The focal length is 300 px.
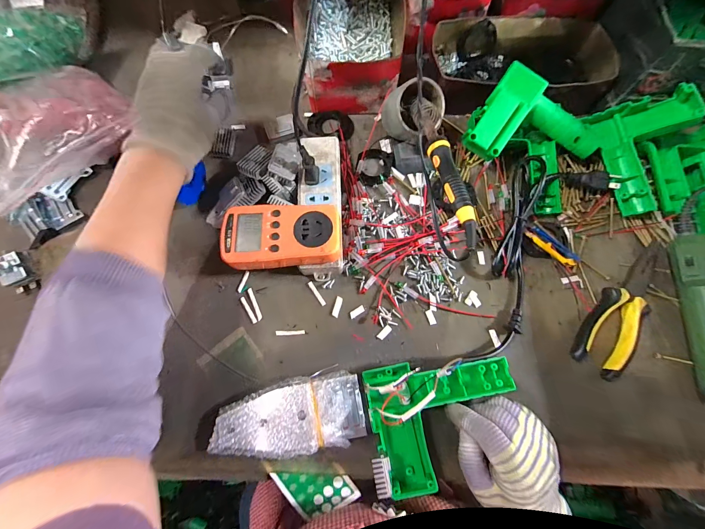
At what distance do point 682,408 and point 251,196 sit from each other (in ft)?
1.779

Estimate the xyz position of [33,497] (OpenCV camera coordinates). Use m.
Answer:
(-0.178, 0.130, 0.167)

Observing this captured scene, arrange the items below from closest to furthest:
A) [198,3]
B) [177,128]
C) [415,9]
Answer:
[177,128]
[415,9]
[198,3]

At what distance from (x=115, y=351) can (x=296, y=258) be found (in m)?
0.168

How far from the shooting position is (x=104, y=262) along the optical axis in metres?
0.235

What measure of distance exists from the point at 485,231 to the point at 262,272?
293 mm

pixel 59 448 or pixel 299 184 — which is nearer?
pixel 59 448

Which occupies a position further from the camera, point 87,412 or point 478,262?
point 478,262

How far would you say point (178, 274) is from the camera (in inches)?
14.42

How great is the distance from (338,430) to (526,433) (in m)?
0.175

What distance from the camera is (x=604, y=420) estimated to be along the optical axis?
32.4 cm

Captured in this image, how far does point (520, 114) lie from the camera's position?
1.221 ft

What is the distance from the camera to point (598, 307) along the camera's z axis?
0.359 metres

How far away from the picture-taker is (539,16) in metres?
0.433

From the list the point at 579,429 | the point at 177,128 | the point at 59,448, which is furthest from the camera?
the point at 579,429

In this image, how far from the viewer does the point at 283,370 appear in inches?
13.26

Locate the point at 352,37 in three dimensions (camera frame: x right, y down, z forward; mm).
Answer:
(0, -357, 472)

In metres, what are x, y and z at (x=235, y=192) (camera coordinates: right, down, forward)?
(-0.140, -0.087, 0.361)

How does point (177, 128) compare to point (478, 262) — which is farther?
point (478, 262)

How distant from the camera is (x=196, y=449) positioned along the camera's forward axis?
1.034 feet

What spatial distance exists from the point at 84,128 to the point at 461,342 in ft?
1.599

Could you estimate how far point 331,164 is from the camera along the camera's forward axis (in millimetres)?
387

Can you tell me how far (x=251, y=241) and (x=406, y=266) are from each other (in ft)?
0.616
